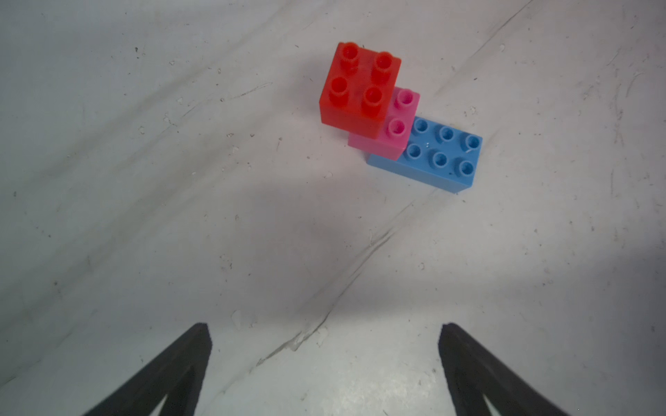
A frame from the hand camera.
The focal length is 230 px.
**Question:** Tell me the sideways distance I'd have to cover to line up with the pink brick seen at (387, 145). Answer in m. Just the number. Use signs: + is right.
**Answer:** 0.03

**Question:** Is the red lego brick seen at (355, 101) on the gripper's right or left side?
**Answer:** right

**Question:** How far off is the blue brick seen at (438, 159) from the hand's fingertips? Answer in m. Just the number.
**Answer:** 0.11

